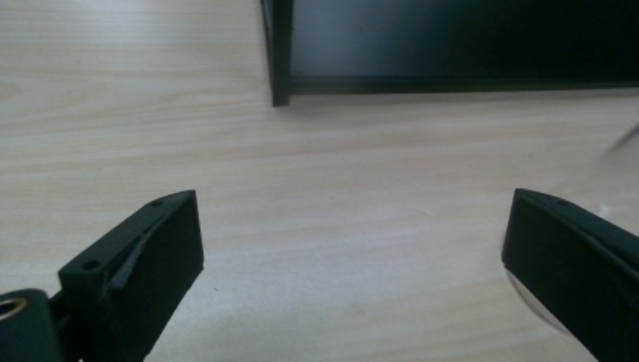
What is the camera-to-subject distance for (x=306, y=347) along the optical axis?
130 mm

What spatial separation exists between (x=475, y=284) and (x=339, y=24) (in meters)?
0.197

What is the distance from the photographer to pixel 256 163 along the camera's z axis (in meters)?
0.176

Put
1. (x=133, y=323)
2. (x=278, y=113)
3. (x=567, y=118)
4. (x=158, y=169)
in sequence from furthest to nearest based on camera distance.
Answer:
(x=567, y=118) > (x=278, y=113) > (x=158, y=169) > (x=133, y=323)

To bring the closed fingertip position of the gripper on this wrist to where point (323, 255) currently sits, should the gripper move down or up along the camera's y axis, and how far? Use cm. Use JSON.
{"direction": "down", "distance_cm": 2.7}

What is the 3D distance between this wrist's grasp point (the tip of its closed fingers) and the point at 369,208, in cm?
5.8

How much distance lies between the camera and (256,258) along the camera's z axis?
0.484 ft

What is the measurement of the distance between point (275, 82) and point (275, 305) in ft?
0.384

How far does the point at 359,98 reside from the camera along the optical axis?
8.36 inches

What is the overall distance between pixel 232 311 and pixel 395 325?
0.225 ft

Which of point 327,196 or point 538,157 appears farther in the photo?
point 538,157

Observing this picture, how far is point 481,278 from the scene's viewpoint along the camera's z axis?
6.08 inches

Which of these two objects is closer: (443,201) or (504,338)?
(504,338)

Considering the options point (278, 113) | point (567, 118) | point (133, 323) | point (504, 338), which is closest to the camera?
point (133, 323)

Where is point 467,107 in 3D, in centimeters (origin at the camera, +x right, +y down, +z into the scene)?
(10.0, -5.0, 22.1)

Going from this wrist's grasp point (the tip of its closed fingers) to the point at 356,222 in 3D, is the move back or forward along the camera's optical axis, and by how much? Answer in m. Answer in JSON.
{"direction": "forward", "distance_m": 0.050}

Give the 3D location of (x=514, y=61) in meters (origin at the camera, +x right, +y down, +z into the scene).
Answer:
(0.148, -0.091, 0.246)

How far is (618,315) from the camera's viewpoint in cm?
6.2

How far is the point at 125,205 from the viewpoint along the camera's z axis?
0.154 m

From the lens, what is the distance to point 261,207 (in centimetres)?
16.2

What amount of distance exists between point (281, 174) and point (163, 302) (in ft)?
0.348

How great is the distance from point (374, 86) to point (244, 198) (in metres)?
0.108

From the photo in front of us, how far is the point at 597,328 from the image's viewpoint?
0.066 m

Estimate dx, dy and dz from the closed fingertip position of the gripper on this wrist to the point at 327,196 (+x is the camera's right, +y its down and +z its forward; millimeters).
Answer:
(-5, 1, 56)

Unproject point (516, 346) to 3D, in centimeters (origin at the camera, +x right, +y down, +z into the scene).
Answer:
(8.4, 7.1, 13.9)

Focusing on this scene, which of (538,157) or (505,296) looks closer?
(505,296)

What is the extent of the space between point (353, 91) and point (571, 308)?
16.6 cm
